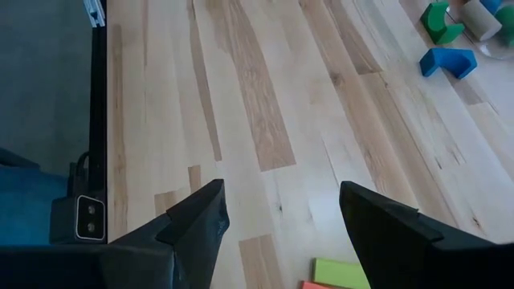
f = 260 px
the small blue block near <454, 59> alignment move from the gripper axis	Right by 0.272 m / up by 0.041 m
fingertip plane to the green block near <336, 273>	0.109 m
horizontal and vertical TCP correction for the green block near <336, 273>	Right by 0.066 m / down by 0.162 m
jaw tips to the small blue block near <454, 59> forward along the gripper's axis	0.305 m
